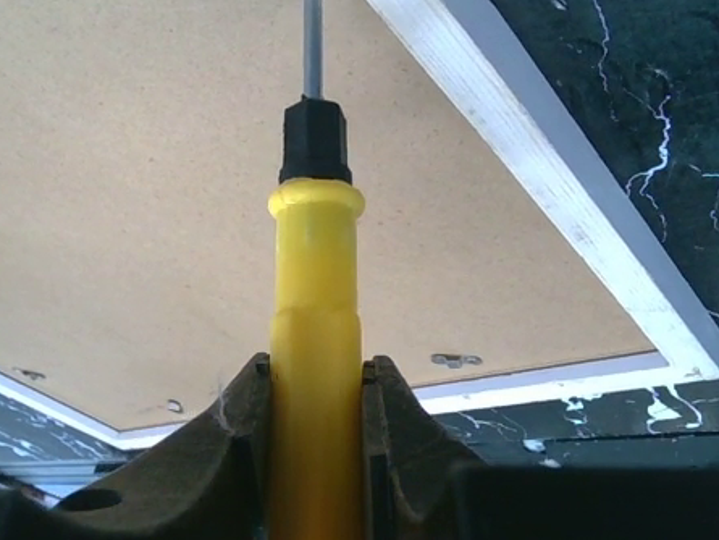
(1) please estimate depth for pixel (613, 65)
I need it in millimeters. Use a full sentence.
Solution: Along the camera's viewing axis, pixel (613, 65) is 188 mm out.
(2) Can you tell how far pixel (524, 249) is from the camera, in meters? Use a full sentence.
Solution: The camera is separated from pixel (524, 249) by 0.243 m.
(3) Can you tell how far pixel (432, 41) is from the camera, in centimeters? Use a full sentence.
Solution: From the lens, pixel (432, 41) is about 17.1 cm away.
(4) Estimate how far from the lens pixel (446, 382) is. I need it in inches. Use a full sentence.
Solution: The z-distance from the camera to pixel (446, 382) is 13.6 in.
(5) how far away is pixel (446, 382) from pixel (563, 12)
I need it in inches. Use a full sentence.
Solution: distance from pixel (563, 12) to pixel (446, 382) is roughly 8.1 in
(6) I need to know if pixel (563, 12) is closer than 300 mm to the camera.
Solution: yep
